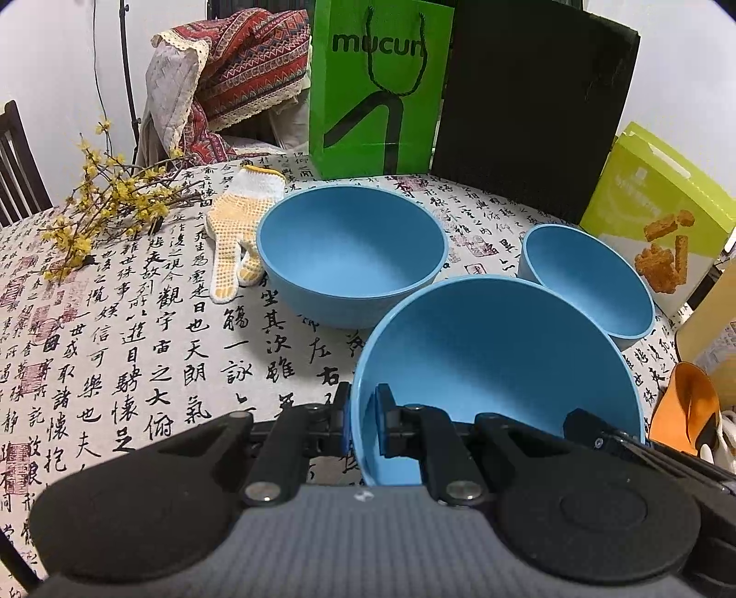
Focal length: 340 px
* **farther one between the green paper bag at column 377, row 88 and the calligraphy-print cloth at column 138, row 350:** The green paper bag.
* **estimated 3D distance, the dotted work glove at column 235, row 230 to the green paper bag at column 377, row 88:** 26.7 centimeters.
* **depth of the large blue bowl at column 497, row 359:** 20.6 centimeters.
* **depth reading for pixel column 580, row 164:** 40.6 centimeters.
